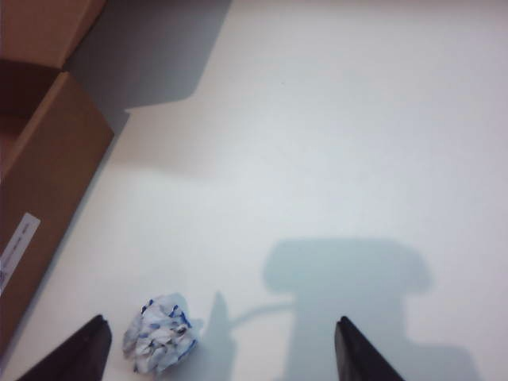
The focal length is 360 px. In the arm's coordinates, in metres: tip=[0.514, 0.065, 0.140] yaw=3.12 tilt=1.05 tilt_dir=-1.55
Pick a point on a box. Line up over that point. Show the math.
Box: at (55, 135)
Spot straight below the gripper: (256, 356)
Error right in the image ≈ -0.107 m
Error up in the image ≈ 0.104 m
Image right, in the arm's axes = (cos(yaw), sin(yaw)) = (cos(3.12), sin(3.12)) = (-1.000, 0.022)
Image up, in the arm's axes = (-sin(yaw), cos(yaw)) = (-0.022, -1.000)
Move = error right · image right + error up · image up = -0.107 · (-1.000, 0.022) + 0.104 · (-0.022, -1.000) = (0.105, -0.106) m
New position = tip + move = (0.514, 0.065) + (0.105, -0.106) = (0.619, -0.041) m
Length of the move = √(0.105² + (-0.106)²) = 0.149 m
Already lined up (within 0.02 m)? 0.149 ≥ 0.02, so no
